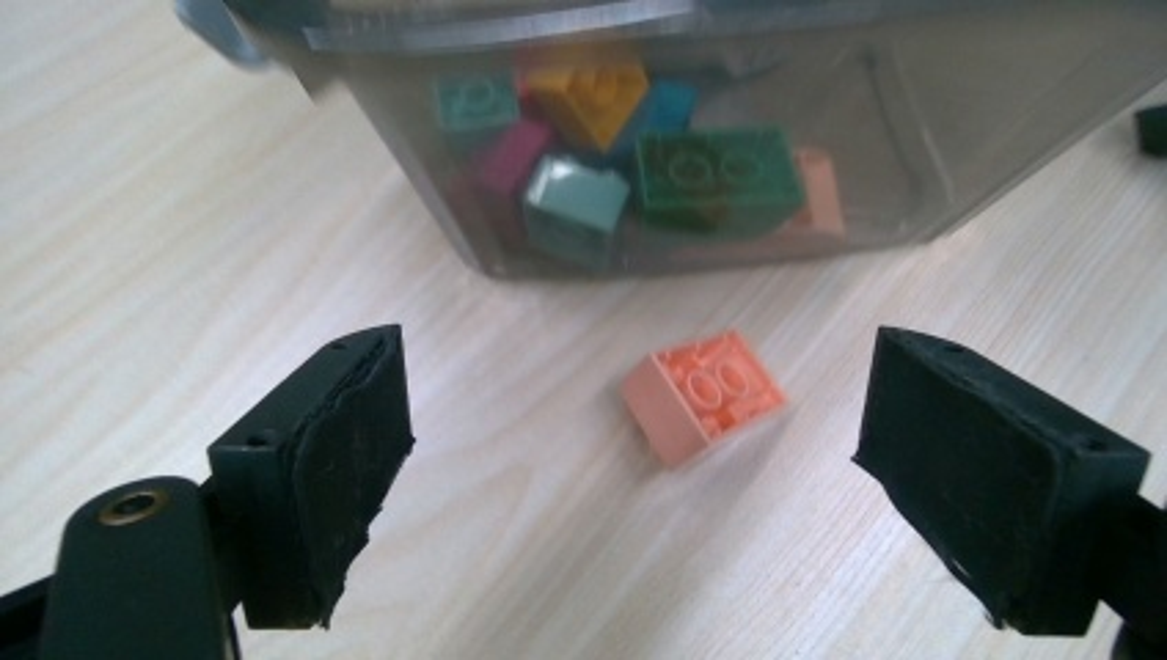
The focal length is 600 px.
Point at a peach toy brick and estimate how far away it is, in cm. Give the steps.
Pixel: (697, 389)
Endpoints: (676, 346), (725, 436)
Size in the image = √((725 − 676)² + (436 − 346)²) = 102 px
Real size ≈ 3.1 cm
Depth = focal length × real size ÷ size in the image = 600 × 3.1 ÷ 102 = 18.2 cm
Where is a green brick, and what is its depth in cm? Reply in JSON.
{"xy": [719, 174], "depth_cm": 15.8}
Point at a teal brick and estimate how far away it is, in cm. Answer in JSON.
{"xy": [576, 196], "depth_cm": 16.3}
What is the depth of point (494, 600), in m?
0.185
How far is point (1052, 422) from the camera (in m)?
0.068
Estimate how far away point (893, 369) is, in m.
0.092
